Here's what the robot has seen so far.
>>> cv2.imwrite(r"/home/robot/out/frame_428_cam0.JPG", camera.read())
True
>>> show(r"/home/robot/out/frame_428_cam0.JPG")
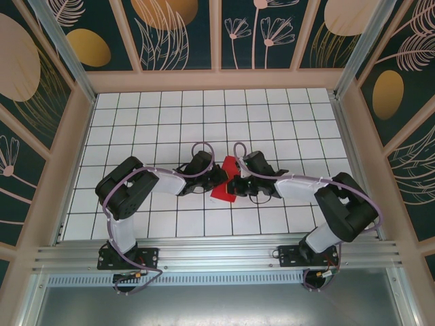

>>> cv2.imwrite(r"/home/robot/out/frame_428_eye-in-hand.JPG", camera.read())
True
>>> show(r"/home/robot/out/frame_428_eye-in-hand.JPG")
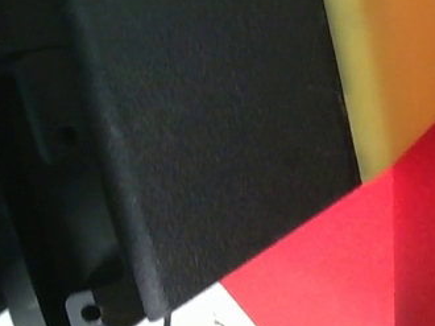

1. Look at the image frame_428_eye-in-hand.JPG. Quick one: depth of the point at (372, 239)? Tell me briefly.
4.5in.
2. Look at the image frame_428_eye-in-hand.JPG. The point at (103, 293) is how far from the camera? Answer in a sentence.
It's roughly 3.1in from the lens.
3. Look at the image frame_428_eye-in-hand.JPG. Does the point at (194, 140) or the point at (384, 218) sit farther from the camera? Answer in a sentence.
That's the point at (384, 218).
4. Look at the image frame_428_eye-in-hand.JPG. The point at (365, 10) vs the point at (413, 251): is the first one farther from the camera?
no
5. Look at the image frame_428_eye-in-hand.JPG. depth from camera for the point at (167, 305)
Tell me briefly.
Around 2.8in.
